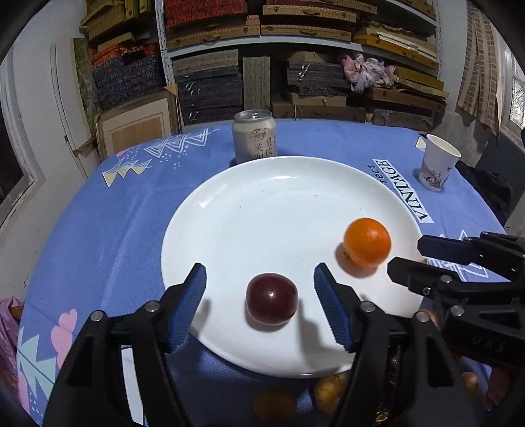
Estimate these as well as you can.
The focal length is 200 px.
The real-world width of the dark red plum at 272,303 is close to 0.035 m.
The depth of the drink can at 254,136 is 0.255 m.
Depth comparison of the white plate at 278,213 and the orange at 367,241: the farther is the white plate.
